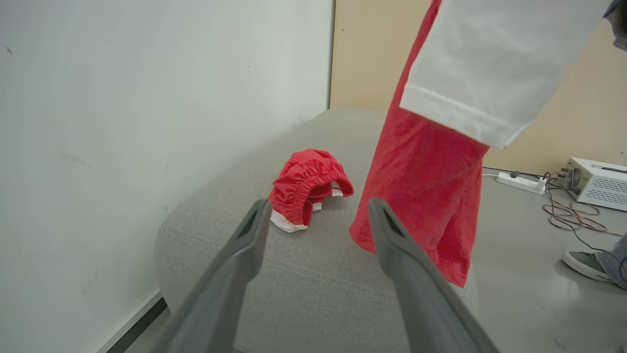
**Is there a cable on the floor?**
Yes, there is.

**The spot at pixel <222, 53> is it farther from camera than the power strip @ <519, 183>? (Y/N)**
N

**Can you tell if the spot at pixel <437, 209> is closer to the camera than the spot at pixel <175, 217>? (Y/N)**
Y

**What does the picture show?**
Two open gripper fingers face a grey padded surface with a crumpled red and white garment on it and more red and white fabric hanging beside it, with a person's foot and some electrical equipment in the background.

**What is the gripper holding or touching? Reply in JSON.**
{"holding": null, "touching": null}

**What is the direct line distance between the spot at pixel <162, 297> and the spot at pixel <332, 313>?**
approx. 50.5 cm

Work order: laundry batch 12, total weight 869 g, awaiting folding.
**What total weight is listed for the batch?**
The listed total weight is 869 g.

